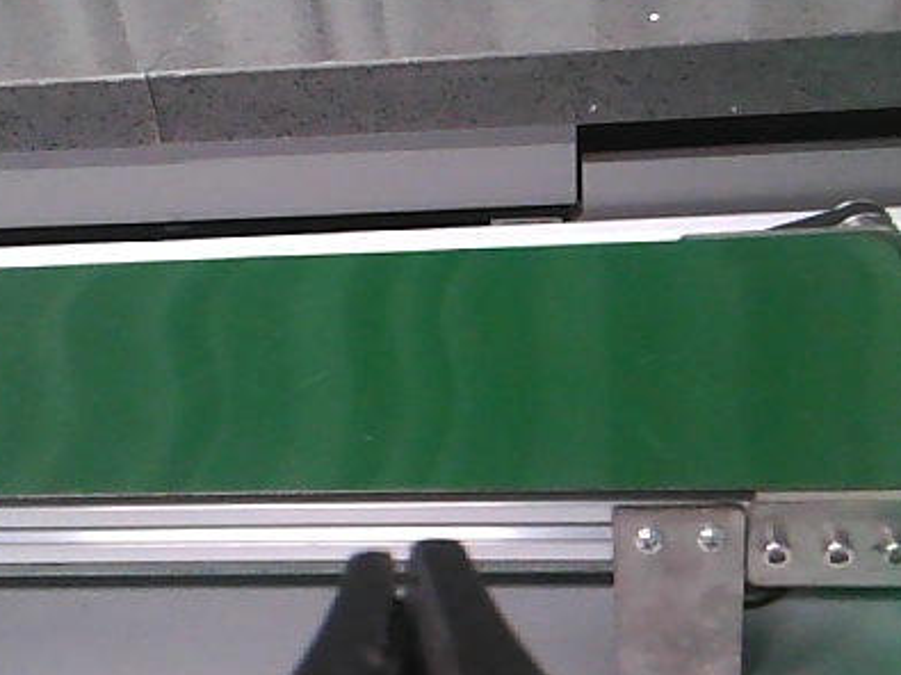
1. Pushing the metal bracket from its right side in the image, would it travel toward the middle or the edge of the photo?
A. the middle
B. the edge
A. the middle
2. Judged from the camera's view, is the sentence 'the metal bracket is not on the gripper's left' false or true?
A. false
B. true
B. true
